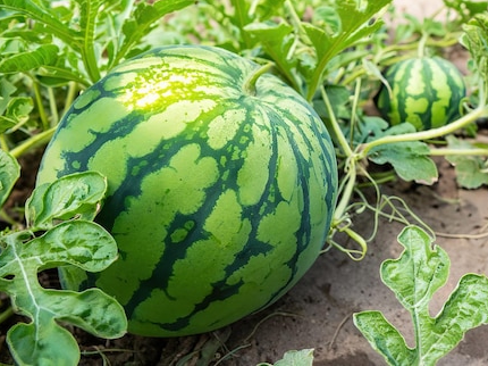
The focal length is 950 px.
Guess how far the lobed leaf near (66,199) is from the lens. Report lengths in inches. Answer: 32.6 in.
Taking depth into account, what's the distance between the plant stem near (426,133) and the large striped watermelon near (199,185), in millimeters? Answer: 368 mm.
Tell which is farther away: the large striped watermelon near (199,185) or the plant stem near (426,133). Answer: The plant stem.
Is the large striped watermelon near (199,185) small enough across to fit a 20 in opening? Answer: Yes.
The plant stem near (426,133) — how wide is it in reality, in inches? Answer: 0.4 in.
